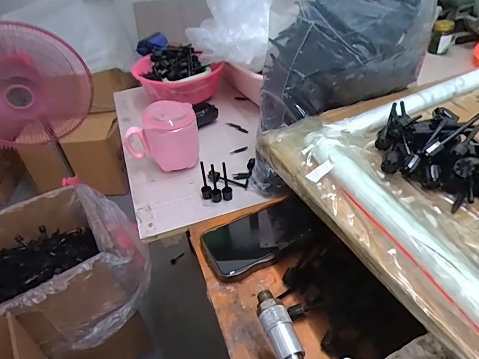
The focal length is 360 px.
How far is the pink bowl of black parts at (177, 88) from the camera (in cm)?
73.4
